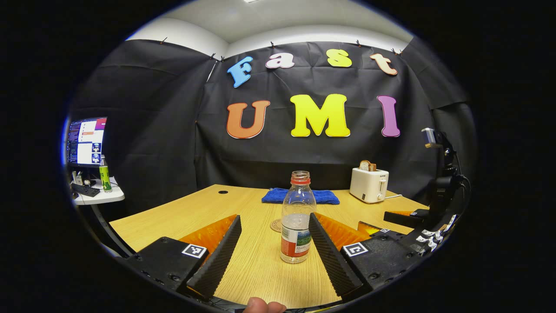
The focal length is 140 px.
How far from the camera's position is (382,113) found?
22.63 inches

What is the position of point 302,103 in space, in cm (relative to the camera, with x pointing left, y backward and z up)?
(-14.9, -73.2, 36.3)

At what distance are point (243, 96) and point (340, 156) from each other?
74.3 centimetres

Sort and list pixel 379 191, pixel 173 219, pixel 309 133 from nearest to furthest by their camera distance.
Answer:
pixel 173 219 < pixel 379 191 < pixel 309 133

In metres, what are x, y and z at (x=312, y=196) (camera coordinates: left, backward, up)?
(-0.052, -0.192, -0.064)

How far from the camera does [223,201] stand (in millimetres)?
532

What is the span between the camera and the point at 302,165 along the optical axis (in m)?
0.719

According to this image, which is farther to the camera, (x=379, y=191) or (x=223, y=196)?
(x=223, y=196)

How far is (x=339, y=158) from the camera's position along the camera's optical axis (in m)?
0.672

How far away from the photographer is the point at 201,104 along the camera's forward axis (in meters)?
0.840

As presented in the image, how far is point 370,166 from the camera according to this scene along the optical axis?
0.517 m

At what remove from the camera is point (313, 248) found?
249 millimetres

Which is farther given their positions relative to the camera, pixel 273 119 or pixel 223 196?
pixel 273 119

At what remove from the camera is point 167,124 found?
0.611 metres

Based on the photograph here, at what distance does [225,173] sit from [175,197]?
388 millimetres

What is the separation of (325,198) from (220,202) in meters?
0.446

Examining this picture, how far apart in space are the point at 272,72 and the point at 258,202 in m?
0.922

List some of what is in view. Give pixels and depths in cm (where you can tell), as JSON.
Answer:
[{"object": "water bottle", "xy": [297, 217]}, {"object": "coaster", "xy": [276, 225], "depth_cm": 36.1}]
